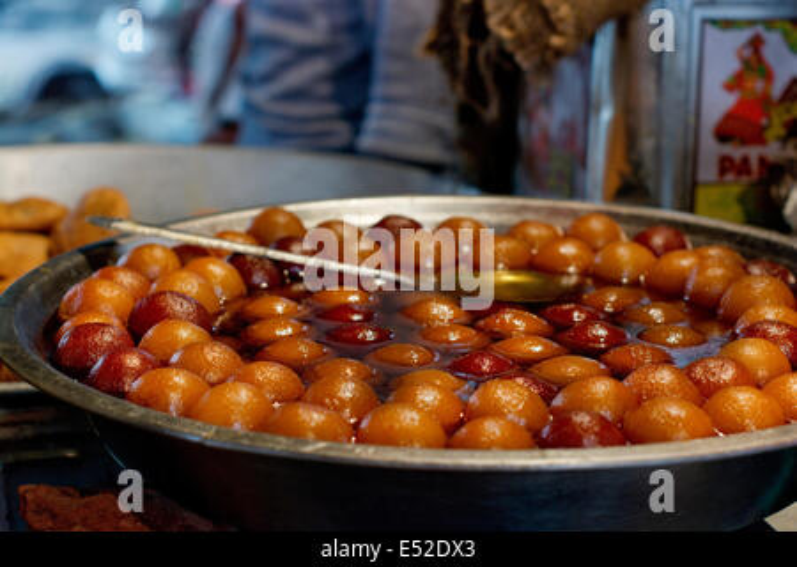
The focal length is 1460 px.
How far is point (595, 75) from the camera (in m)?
1.209
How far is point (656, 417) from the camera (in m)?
0.745
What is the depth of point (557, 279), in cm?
99.5
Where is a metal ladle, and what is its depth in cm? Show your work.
Position in the image: (498, 280)
Edge pixels: (87, 220), (576, 291)
Span in pixels = sqrt((576 - 87)^2 + (291 - 220)^2) = 494 px
Actual span ≈ 33.0 cm
Distance = focal length * actual span / span in pixels = 1460 * 33.0 / 494 = 97.5 cm
